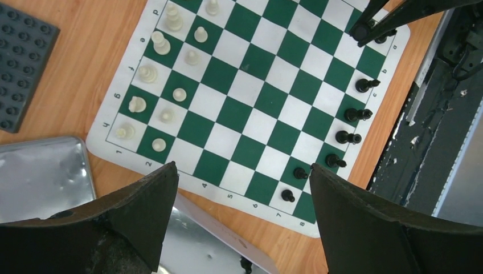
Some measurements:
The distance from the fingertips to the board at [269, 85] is 197 millimetres.
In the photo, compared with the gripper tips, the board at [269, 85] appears higher.
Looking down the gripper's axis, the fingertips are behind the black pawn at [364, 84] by 189 millimetres.
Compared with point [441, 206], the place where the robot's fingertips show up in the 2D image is higher.
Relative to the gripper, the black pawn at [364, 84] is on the right.
